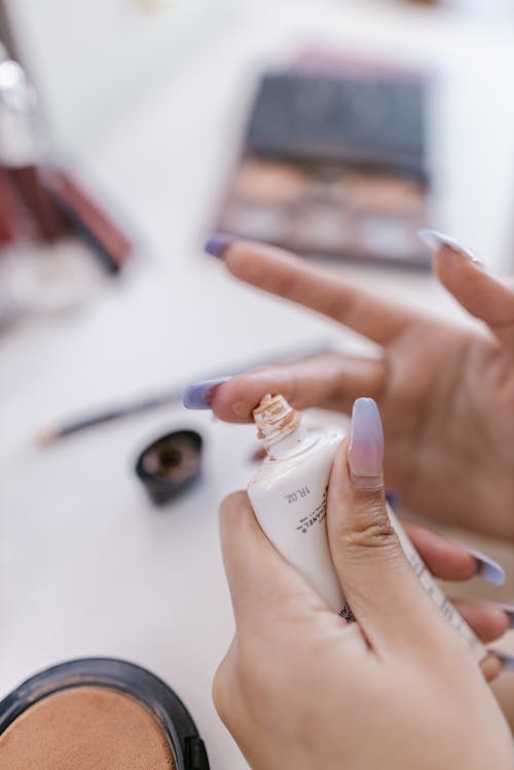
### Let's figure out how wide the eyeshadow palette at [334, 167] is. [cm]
13.0 centimeters

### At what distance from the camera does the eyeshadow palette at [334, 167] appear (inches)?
27.2 inches

